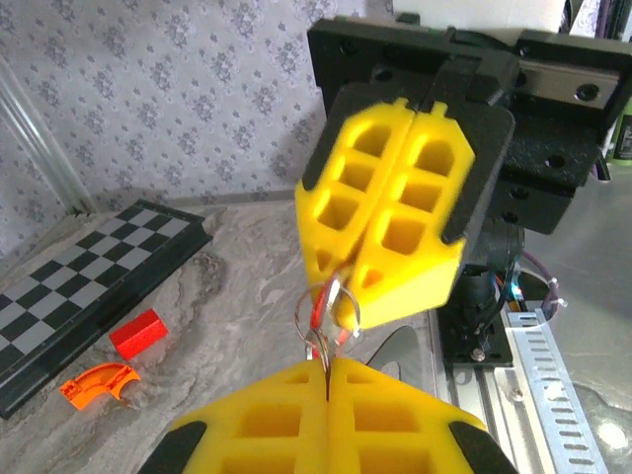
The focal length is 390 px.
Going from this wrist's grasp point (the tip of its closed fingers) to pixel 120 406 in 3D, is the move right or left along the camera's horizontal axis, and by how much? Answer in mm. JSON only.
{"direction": "left", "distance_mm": 228}

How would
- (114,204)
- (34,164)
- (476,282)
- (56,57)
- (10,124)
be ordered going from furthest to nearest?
(114,204), (34,164), (10,124), (56,57), (476,282)

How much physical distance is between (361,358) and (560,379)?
0.655 feet

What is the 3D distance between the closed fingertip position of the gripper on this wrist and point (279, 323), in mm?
412

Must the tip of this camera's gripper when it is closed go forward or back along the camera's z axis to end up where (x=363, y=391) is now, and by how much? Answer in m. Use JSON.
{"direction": "back", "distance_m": 0.020}

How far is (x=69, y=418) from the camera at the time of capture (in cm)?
43.4

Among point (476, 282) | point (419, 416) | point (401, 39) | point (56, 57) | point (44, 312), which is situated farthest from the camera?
point (56, 57)

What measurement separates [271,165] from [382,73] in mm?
657

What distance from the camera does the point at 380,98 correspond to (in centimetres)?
11.4

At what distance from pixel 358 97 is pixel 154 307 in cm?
52.2

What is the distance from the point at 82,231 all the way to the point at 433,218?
32.28 inches

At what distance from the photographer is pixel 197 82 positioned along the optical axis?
2.220 feet

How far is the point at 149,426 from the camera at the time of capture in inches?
16.20

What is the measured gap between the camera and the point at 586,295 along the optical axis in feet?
1.48

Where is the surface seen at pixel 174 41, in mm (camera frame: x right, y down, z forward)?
(-243, -325, 637)

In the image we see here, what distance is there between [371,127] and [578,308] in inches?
17.58

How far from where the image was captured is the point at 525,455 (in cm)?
33.5

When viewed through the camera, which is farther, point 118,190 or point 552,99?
point 118,190

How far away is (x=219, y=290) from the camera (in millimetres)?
559

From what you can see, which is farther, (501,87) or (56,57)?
(56,57)

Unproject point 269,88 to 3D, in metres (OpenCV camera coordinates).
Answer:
(-0.089, -0.258, 0.668)

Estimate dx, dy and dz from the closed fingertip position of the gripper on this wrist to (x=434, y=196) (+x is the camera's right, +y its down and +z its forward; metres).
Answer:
(0.030, -0.046, 0.012)

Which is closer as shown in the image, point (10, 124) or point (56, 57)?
point (56, 57)

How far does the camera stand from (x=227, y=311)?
1.721 feet

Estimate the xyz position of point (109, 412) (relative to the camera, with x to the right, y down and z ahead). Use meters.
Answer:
(-0.238, 0.197, 0.432)

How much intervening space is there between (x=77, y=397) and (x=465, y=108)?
50.7 centimetres

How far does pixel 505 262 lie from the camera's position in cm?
37.3
